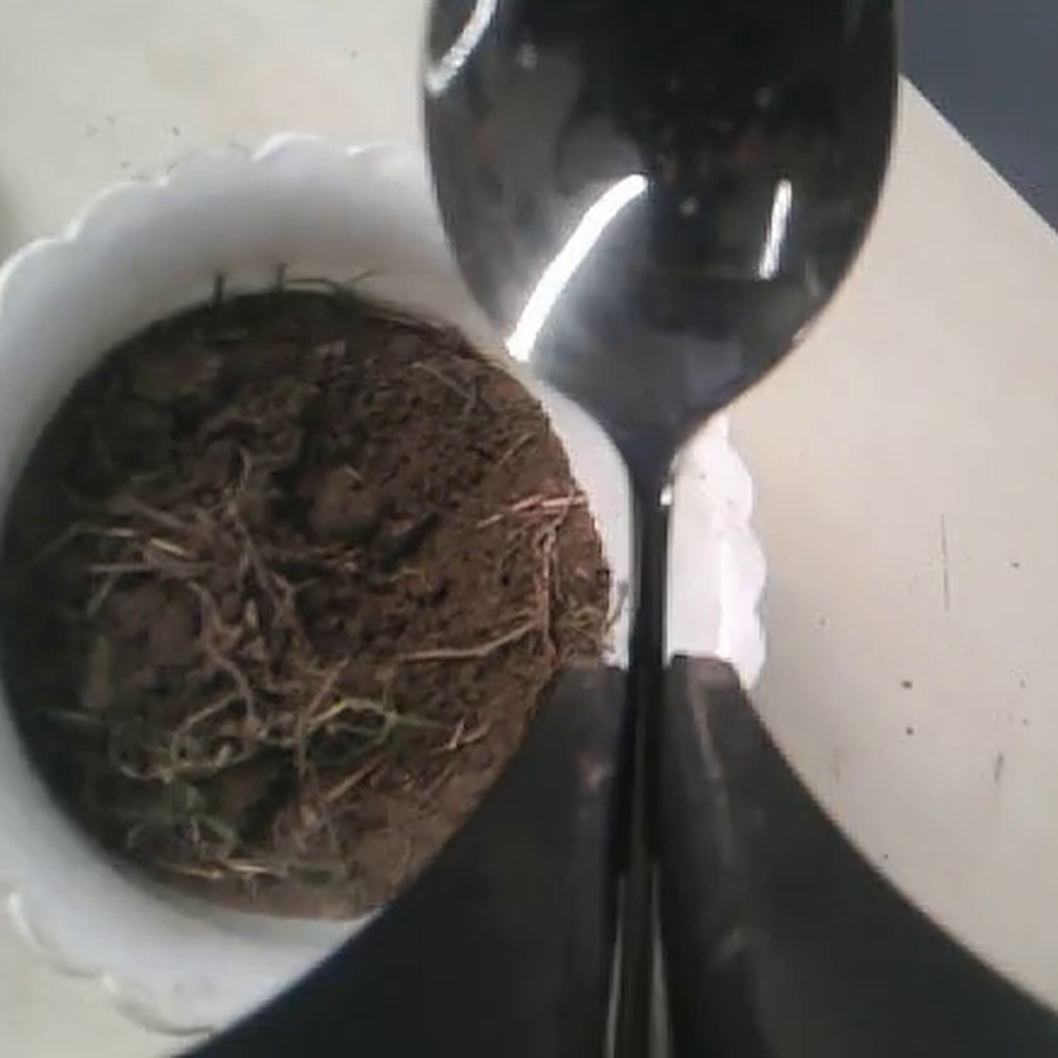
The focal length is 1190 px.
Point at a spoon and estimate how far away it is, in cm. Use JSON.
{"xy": [663, 69], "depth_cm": 10.7}
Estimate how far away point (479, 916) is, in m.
0.073
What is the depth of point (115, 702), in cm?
16.1
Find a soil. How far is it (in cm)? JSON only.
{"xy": [302, 566], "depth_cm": 18.5}
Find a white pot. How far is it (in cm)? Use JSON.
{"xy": [323, 209], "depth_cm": 18.1}
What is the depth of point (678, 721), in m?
0.100
